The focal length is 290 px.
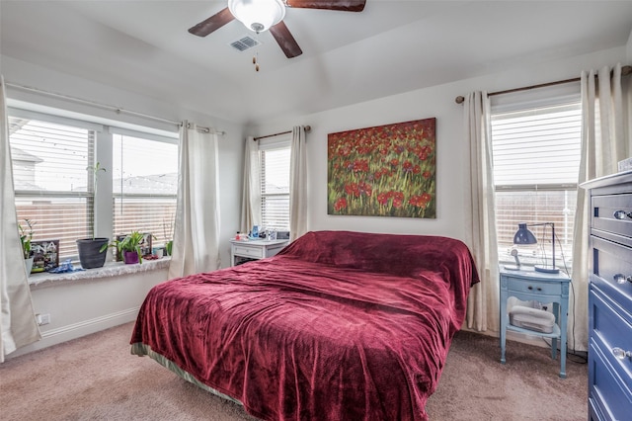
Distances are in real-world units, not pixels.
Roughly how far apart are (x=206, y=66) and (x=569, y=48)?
3186mm

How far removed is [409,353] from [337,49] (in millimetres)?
2546

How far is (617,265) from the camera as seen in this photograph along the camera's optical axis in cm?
111

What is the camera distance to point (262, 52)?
2.74 metres

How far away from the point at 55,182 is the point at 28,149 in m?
0.35

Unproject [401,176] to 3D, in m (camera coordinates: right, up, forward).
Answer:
(0.92, 0.37, 3.15)

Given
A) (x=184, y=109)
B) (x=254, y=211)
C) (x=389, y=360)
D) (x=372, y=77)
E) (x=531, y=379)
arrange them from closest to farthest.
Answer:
(x=389, y=360)
(x=531, y=379)
(x=372, y=77)
(x=184, y=109)
(x=254, y=211)

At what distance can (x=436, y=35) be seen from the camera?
240 centimetres

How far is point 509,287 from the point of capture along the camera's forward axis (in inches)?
90.3

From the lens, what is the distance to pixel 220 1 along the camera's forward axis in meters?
2.07

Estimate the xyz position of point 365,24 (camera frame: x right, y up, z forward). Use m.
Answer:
(0.39, 1.47, 2.32)

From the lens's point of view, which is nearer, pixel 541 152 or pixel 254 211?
pixel 541 152

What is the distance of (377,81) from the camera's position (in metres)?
3.04

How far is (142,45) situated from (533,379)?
159 inches

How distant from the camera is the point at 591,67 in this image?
2.32m

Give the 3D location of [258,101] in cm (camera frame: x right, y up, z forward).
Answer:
(-74, 139, 374)

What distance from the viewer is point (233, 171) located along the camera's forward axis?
14.0 feet

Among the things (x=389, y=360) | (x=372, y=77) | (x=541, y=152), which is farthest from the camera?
(x=372, y=77)

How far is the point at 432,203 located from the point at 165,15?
2.80 m

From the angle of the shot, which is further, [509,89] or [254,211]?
[254,211]

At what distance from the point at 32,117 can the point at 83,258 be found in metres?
1.37

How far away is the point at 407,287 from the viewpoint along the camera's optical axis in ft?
6.59
